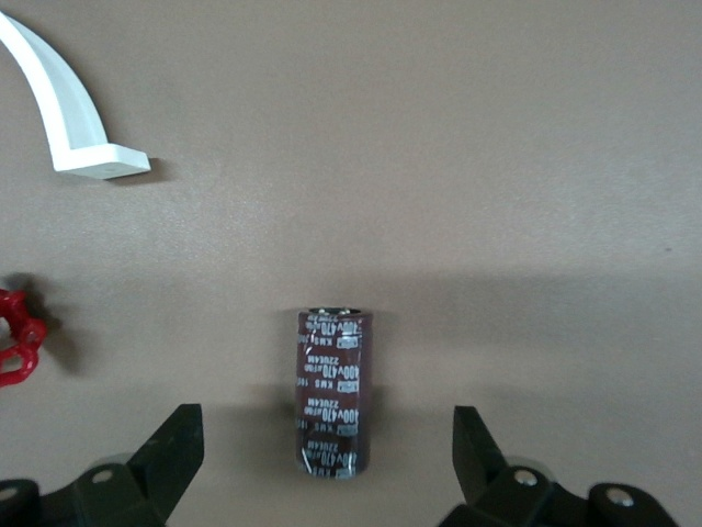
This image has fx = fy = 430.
- measured depth of the dark brown electrolytic capacitor at (335, 391): 157 mm.
- measured depth of the spot at pixel (553, 203): 184 mm.
- measured depth of the spot at pixel (436, 452): 186 mm.
